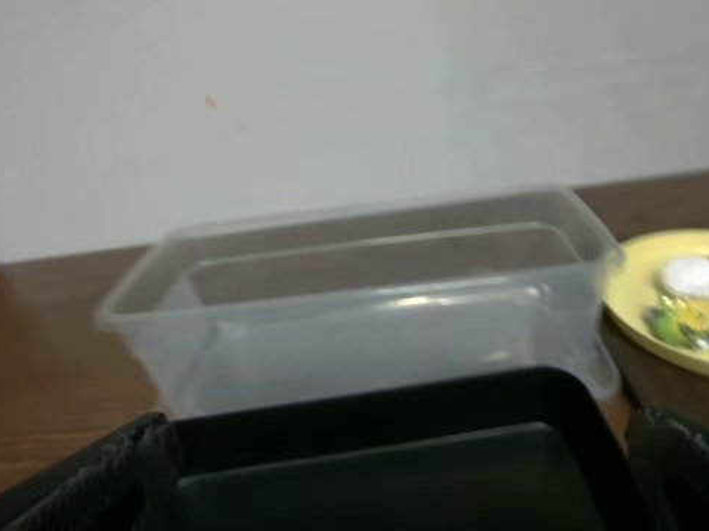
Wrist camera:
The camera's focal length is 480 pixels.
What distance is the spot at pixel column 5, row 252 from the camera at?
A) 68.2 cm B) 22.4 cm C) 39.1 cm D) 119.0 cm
A)
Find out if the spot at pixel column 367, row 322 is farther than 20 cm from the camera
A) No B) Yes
B)
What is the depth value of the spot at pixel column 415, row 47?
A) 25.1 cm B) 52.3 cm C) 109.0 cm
B)
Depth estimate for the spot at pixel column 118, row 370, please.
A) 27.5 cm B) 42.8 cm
B)
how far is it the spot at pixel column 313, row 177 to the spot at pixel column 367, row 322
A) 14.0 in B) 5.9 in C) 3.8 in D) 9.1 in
A)
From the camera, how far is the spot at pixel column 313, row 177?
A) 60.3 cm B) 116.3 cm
A)
